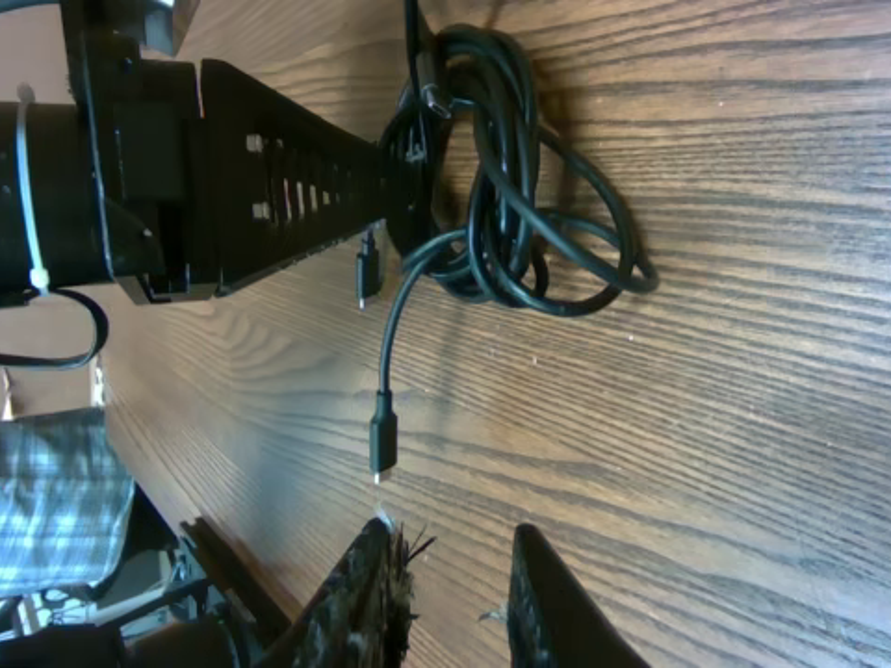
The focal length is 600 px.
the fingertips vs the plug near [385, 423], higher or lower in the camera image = Lower.
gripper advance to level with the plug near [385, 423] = 14 cm.
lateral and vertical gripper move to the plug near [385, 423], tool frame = 3 cm to the left, then 7 cm down.
